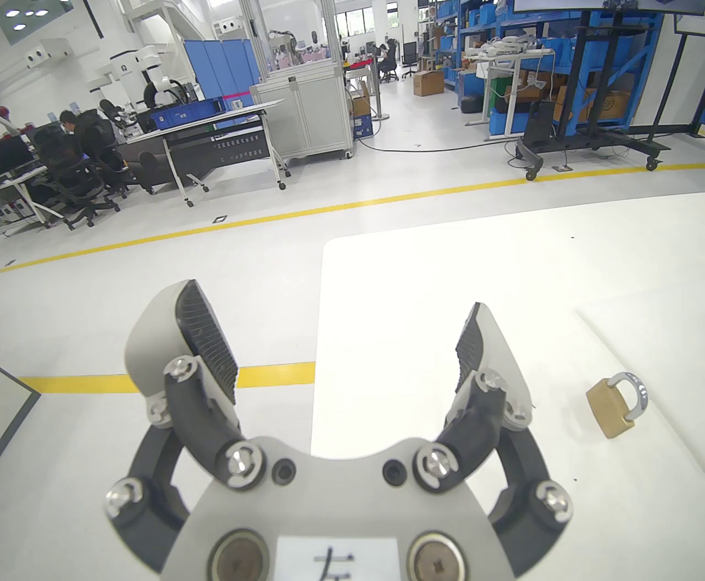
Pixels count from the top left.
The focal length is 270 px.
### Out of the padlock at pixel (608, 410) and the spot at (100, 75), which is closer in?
The padlock at pixel (608, 410)

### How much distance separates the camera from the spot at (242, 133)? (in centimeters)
234.0 centimeters

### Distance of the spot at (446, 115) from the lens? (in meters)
3.447 meters

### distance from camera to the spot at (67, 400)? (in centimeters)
121.8 centimeters

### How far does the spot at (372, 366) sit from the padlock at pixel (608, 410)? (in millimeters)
226 millimeters

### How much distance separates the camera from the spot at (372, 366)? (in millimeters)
314 millimeters

